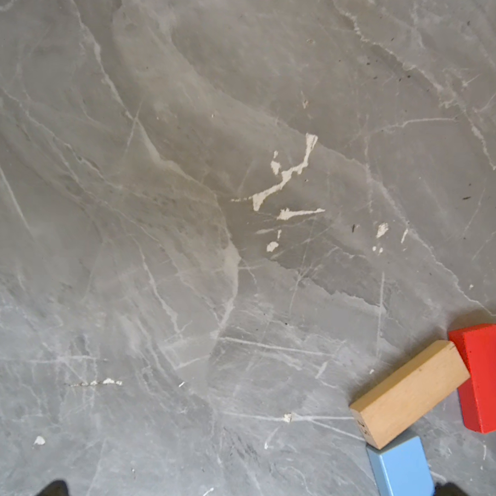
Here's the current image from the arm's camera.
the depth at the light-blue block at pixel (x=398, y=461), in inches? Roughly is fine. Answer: Roughly 8 inches from the viewpoint.
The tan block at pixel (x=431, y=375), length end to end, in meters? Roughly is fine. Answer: I'd say 0.08 meters.
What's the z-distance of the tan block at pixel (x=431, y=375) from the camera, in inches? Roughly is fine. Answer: It's about 9 inches away.
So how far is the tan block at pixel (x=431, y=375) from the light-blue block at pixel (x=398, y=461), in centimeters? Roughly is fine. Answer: Straight line: 5 centimeters.
